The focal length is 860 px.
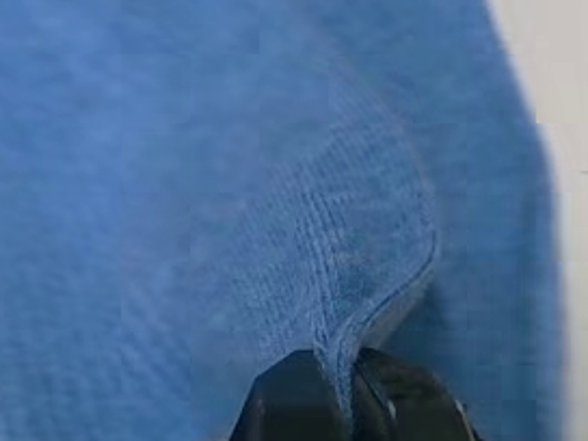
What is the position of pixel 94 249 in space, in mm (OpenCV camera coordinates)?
(-35, 5, 145)

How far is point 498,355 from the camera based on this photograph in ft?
0.408

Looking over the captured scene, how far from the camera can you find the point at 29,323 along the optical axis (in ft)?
0.459

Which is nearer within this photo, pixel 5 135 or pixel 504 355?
pixel 504 355

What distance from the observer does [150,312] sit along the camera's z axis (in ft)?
0.431

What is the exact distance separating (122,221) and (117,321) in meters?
0.020

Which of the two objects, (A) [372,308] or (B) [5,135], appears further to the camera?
(B) [5,135]

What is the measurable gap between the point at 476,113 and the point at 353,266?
0.052 m

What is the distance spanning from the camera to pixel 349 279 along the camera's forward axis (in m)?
0.106

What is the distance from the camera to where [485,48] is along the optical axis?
0.526 ft

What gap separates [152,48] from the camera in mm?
168

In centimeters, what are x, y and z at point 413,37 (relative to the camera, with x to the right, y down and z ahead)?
(2.2, -3.3, 16.0)

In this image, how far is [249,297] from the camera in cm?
11.9

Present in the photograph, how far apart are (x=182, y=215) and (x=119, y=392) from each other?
0.105 feet

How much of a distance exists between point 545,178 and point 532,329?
31 millimetres

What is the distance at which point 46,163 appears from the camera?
0.530 feet

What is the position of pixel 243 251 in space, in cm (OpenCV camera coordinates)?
(-0.8, 0.5, 12.6)

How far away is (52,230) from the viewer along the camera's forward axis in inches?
5.97

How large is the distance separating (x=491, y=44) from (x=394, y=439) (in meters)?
0.107

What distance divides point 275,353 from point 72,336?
44 millimetres
